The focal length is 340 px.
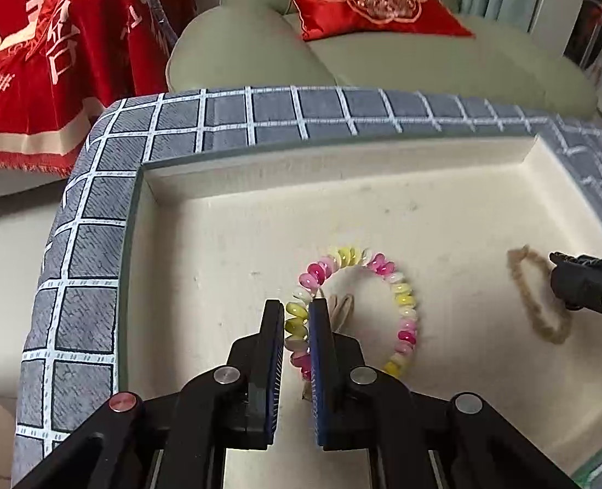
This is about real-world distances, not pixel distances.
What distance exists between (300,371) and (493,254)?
13.5 cm

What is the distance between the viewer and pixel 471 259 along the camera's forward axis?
0.18 metres

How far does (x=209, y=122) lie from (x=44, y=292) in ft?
0.57

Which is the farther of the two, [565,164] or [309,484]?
[565,164]

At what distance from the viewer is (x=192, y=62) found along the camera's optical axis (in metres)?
0.44

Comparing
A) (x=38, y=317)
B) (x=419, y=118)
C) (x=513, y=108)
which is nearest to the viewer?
(x=38, y=317)

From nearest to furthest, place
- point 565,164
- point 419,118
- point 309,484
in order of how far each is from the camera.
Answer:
1. point 309,484
2. point 565,164
3. point 419,118

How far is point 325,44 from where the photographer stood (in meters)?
0.57

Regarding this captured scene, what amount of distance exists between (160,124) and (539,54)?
88.7cm

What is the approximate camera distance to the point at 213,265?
174 millimetres

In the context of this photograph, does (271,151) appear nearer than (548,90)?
Yes

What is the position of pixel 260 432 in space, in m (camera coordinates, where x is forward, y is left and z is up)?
(0.068, 0.009, -0.043)

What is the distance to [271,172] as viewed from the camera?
195mm

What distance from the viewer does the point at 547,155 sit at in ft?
0.68

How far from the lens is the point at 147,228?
16.8 centimetres

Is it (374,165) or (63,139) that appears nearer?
(374,165)

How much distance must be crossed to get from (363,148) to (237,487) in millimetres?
191

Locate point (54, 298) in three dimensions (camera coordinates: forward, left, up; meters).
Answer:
(0.153, 0.139, -0.033)

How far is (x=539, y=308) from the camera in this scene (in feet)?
0.54

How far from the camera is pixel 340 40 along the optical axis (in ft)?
1.89

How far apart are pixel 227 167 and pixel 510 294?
0.592 feet

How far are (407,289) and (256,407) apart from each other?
0.11 meters

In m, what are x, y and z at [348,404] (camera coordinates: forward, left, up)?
(0.076, -0.012, -0.039)
